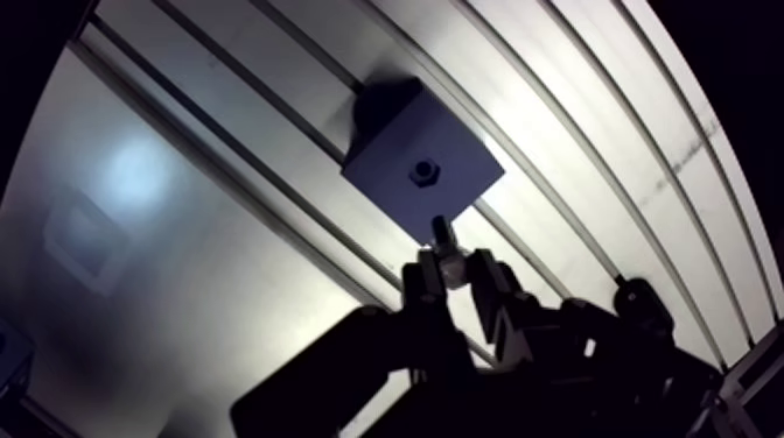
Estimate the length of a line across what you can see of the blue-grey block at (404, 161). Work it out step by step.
Actual size ≈ 7.4 cm
Endpoints: (369, 198), (452, 113)
Size in the image = √((452 − 369)² + (198 − 113)²) = 119 px
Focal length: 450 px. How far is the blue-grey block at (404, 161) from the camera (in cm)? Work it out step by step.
Distance = focal length × actual size / size in the image = 450 × 7.4 / 119 = 28.0 cm
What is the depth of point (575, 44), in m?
0.306
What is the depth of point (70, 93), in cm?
31.1
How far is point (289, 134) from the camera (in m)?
0.339
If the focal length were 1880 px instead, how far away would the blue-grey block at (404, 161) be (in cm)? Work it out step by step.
Distance = focal length × actual size / size in the image = 1880 × 7.4 / 119 = 116.9 cm
